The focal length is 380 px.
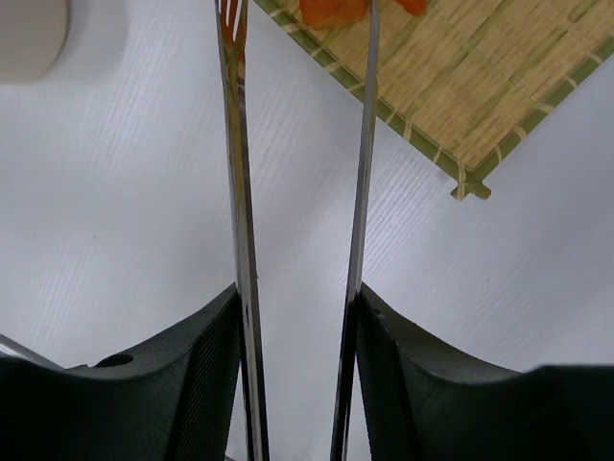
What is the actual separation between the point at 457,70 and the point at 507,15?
1.54 inches

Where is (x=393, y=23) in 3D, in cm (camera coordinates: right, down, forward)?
(5.3, -12.7, 22.6)

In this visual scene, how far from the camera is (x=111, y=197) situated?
0.297 m

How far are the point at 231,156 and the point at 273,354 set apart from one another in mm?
174

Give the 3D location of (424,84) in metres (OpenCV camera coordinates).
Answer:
(0.074, -0.093, 0.233)

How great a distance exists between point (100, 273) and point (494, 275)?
0.322 metres

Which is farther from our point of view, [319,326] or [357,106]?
[319,326]

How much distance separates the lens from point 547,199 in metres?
0.253

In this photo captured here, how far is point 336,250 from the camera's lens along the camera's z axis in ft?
0.940

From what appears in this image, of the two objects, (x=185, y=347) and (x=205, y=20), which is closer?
(x=185, y=347)

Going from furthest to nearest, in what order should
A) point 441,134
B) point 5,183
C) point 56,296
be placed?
point 56,296, point 5,183, point 441,134

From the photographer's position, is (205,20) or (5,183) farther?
(5,183)

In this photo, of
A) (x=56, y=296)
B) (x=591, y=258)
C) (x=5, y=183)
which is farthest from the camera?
(x=56, y=296)

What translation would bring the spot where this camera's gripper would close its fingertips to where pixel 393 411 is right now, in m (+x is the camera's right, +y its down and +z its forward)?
(0.022, 0.016, -0.073)

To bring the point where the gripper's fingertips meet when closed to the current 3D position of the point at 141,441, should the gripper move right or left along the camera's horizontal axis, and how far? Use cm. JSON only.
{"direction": "left", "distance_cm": 2.2}

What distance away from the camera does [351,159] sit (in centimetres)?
26.1

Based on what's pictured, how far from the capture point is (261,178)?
27.4 cm

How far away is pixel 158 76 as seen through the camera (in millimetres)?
259

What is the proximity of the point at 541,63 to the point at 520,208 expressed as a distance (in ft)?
0.301

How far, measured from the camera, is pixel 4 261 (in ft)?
1.094

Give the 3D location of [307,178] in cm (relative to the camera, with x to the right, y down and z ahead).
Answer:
(0.1, -4.0, 27.0)

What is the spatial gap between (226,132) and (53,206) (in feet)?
0.541

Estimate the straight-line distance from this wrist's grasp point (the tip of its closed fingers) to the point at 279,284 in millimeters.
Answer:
157

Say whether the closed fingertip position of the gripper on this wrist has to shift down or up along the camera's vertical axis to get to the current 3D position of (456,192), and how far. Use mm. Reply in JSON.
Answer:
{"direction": "up", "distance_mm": 46}

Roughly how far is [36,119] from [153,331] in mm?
196

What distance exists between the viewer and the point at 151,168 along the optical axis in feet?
0.931

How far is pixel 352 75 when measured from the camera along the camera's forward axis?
0.236m
